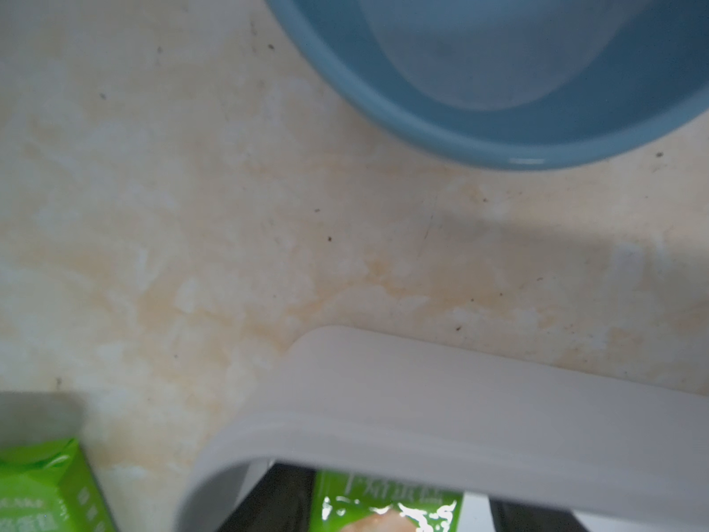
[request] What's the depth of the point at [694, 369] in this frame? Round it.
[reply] 9 cm
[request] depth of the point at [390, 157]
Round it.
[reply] 9 cm
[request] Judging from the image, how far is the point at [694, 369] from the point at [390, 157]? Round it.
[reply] 13 cm
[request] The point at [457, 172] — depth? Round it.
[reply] 9 cm
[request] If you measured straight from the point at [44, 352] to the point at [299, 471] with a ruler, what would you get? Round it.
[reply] 11 cm
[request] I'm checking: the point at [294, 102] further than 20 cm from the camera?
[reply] no
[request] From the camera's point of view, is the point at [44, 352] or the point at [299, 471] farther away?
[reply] the point at [44, 352]
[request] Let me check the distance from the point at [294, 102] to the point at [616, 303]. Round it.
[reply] 12 cm
